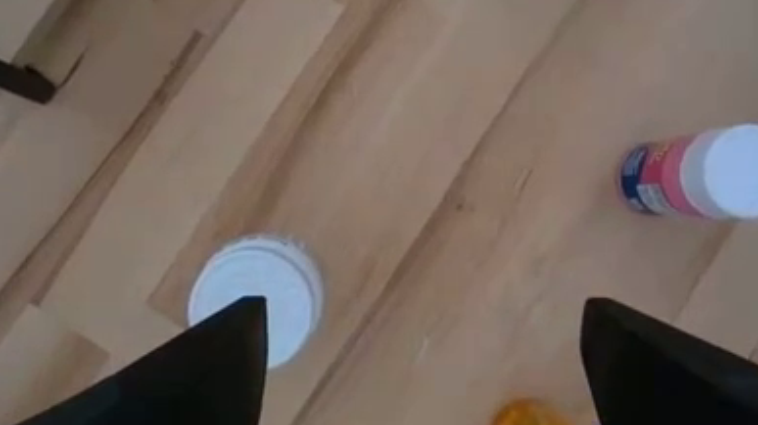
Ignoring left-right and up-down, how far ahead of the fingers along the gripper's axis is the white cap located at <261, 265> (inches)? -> 4.2
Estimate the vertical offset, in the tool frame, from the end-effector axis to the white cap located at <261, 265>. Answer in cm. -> 3.5 down
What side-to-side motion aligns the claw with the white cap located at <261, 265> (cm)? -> 5.1 to the left
